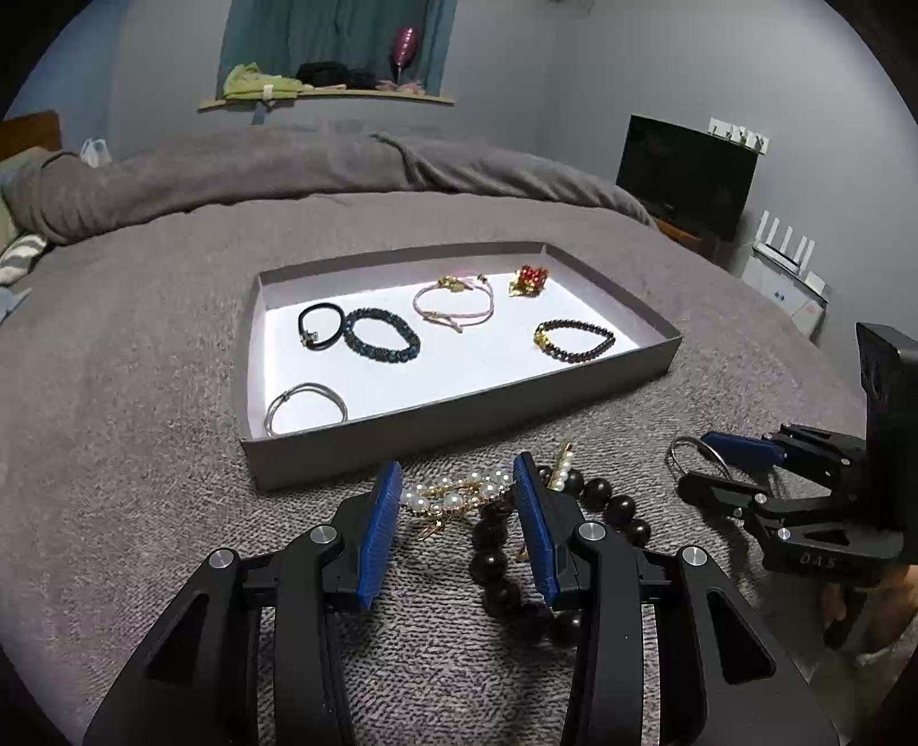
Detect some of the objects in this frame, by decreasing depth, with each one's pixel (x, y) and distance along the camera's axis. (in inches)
- black television: [699, 183], 43.6 in
- red gold brooch: [528, 281], 12.5 in
- black bead bracelet: [540, 337], 10.2 in
- black hair tie: [308, 339], 9.1 in
- dark blue beaded bracelet: [381, 354], 9.0 in
- black bead bracelet: [502, 598], 4.3 in

